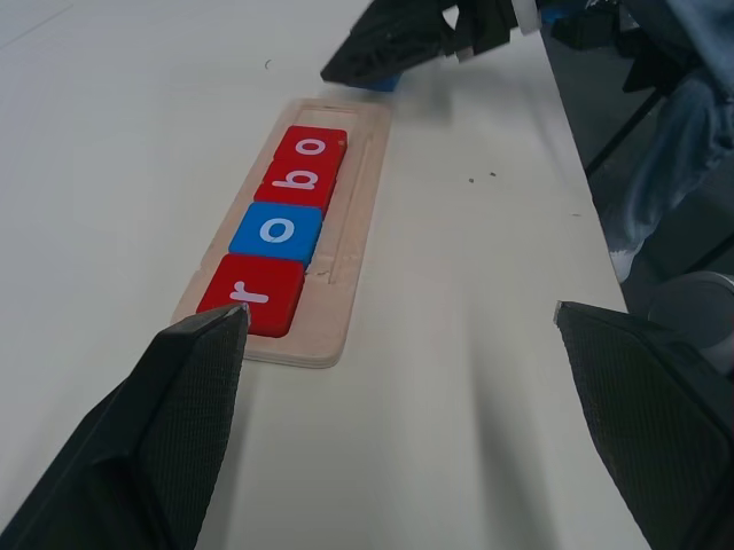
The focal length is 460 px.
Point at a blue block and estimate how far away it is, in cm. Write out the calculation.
Location: (276, 229)
Edge pixels: (241, 224), (317, 238)
Apparent size = √((317 - 241)² + (238 - 224)²) = 77 px
True size ≈ 3.5 cm
Distance = focal length × true size / apparent size = 460 × 3.5 / 77 = 20.9 cm
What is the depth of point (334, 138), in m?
0.255
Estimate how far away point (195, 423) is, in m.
0.073
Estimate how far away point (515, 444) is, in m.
0.160
